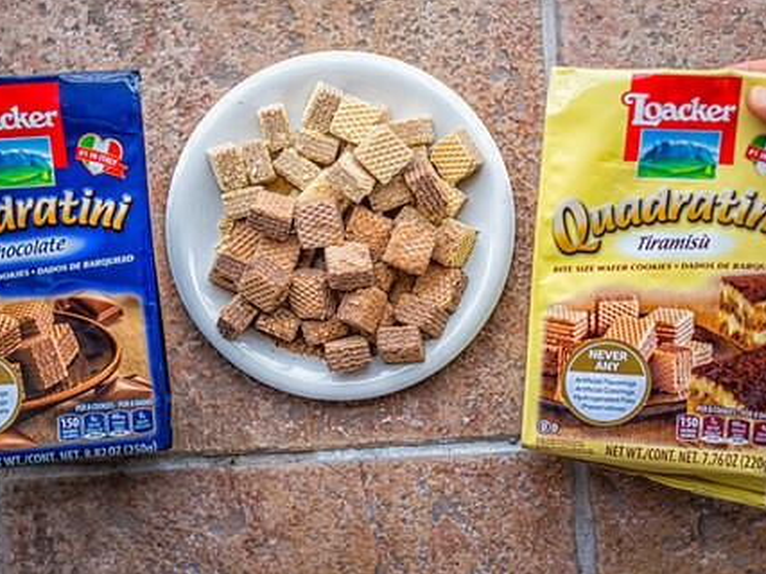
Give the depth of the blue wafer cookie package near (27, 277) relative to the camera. 630 millimetres
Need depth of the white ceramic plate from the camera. 696 millimetres
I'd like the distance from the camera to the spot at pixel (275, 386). 695 millimetres
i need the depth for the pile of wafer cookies 690 millimetres
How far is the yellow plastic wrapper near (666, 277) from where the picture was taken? 640 millimetres
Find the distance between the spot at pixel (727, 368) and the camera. 643 millimetres
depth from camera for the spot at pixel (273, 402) 718 millimetres
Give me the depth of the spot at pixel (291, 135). 691 millimetres
